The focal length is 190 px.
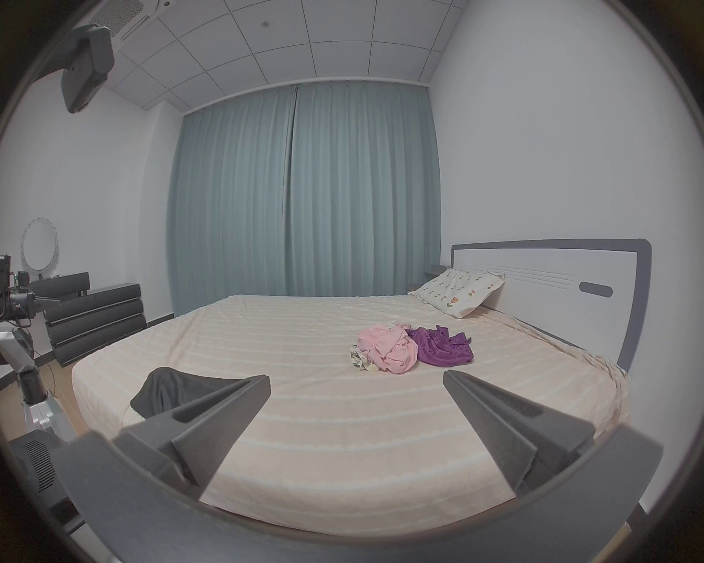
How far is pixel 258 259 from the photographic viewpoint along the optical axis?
1.90m

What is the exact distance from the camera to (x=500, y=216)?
3.294ft

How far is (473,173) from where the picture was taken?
4.009ft

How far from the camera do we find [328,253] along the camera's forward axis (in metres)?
1.90

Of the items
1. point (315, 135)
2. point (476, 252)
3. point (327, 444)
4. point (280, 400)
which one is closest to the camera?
point (327, 444)

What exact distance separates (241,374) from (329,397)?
0.29 m

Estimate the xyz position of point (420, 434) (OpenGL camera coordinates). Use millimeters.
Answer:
(143, -315, -315)

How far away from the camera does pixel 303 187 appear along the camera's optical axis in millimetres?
1802

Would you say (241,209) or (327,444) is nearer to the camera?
(327,444)

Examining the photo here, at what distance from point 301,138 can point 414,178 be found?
4.268 feet

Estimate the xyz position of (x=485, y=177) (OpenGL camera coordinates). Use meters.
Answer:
(0.970, 0.752, -1.090)

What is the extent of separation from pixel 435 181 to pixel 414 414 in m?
2.13

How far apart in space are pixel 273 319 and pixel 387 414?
83.0 cm

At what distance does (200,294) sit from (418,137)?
313.2cm

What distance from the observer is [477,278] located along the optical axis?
107.3 centimetres

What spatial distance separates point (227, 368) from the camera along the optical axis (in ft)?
1.73

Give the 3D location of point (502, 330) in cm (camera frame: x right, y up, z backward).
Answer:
(74.2, -24.0, -77.0)

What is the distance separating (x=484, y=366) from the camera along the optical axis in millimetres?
523

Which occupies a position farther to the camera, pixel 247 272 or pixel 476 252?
pixel 247 272

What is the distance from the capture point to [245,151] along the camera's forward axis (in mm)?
1723

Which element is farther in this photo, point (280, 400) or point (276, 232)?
point (276, 232)

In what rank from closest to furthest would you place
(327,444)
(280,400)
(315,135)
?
(327,444) → (280,400) → (315,135)

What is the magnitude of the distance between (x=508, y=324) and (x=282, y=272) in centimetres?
191.9
